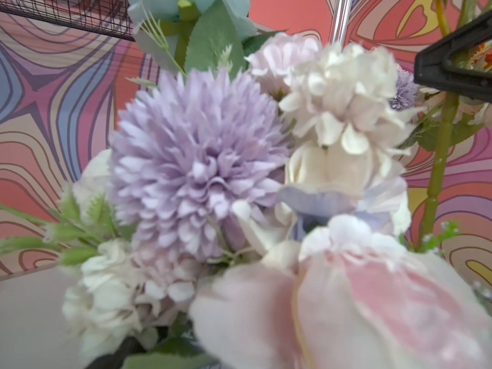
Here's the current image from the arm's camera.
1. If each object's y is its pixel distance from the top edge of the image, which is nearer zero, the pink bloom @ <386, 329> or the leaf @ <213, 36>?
the leaf
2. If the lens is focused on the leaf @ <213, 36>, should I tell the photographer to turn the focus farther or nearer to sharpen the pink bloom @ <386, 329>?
nearer
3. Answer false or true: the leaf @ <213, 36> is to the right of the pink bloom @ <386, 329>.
false
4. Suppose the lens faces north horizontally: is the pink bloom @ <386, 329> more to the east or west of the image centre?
east
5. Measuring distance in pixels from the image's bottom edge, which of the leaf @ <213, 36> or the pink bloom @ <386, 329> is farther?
the leaf
